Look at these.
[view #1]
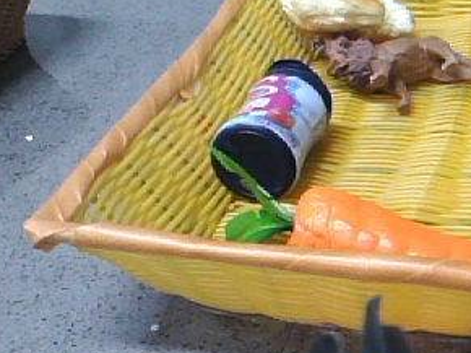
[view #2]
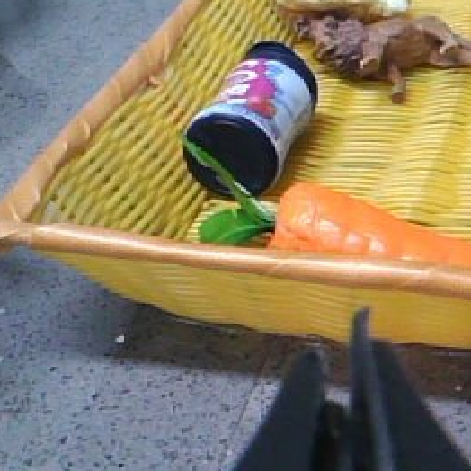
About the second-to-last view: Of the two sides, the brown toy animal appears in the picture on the right.
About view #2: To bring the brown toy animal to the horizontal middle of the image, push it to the left.
